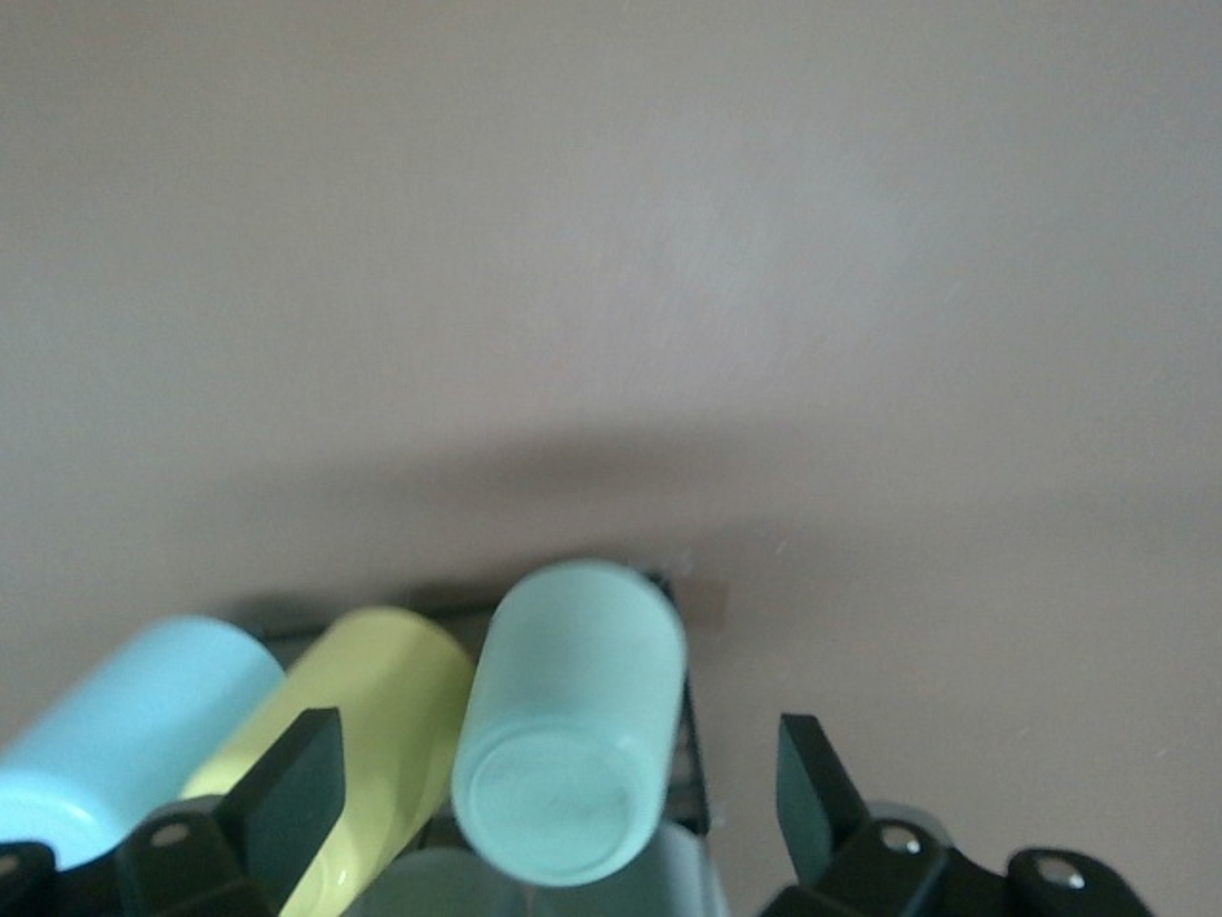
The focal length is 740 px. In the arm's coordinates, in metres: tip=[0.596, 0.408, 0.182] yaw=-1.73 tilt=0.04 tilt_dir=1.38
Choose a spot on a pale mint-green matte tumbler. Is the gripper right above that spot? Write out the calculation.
Pale mint-green matte tumbler: at (569, 719)
Where the gripper would land: (587, 632)
Error right in the picture ~ -0.002 m
Error up in the picture ~ -0.013 m
Picture right, in the arm's axes = (cos(yaw), sin(yaw)) = (cos(-1.73), sin(-1.73)) = (-0.159, -0.987)
Picture up, in the arm's axes = (-sin(yaw), cos(yaw)) = (0.987, -0.159)
Move = error right * picture right + error up * picture up = -0.002 * (-0.159, -0.987) + (-0.013) * (0.987, -0.159) = (-0.013, 0.004) m
Target = tip + move = (0.596, 0.408) + (-0.013, 0.004) = (0.583, 0.412) m
Length of the move = sqrt((-0.013)**2 + 0.004**2) = 0.014 m
Lined up (within 0.02 m)? 0.014 < 0.02, so yes
